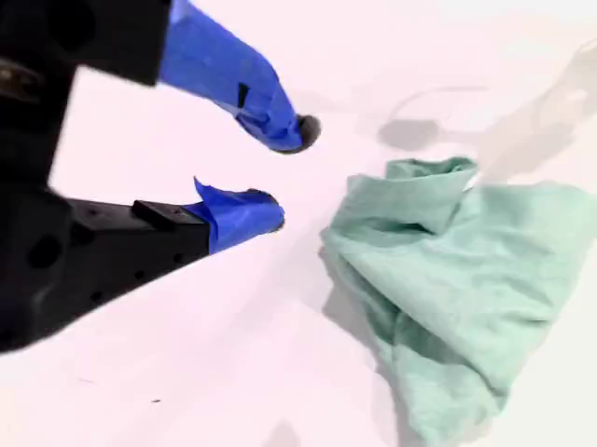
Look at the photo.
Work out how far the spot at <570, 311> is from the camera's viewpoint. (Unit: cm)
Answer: I'd say 19.7 centimeters.
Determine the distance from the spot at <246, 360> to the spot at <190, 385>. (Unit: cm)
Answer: Close to 3.5 centimeters.
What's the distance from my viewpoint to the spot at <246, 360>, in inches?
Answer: 9.2 inches, roughly.
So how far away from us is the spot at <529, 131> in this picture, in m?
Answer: It's 0.271 meters away.
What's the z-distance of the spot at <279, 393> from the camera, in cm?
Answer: 21.5 centimeters from the camera.
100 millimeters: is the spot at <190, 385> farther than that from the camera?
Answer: Yes
